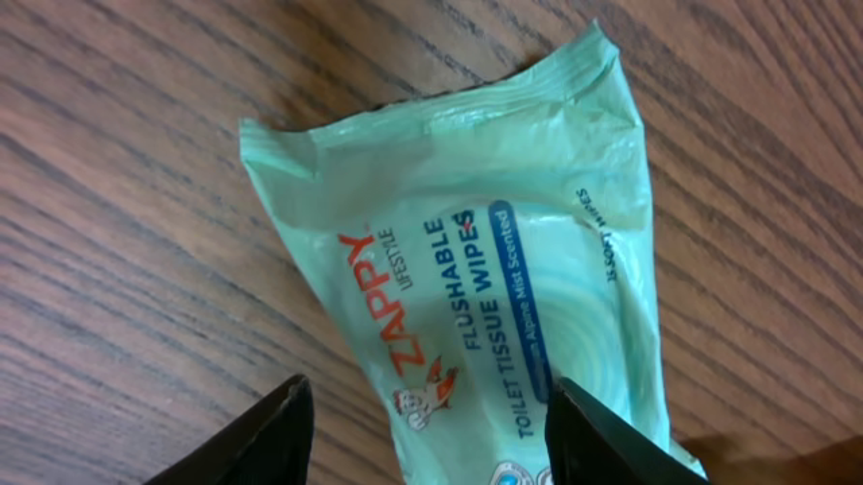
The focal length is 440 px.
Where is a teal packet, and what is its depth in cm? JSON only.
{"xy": [460, 202], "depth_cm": 9.5}
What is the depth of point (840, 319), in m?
0.15
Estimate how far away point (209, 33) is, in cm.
9.1
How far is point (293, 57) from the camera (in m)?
0.10
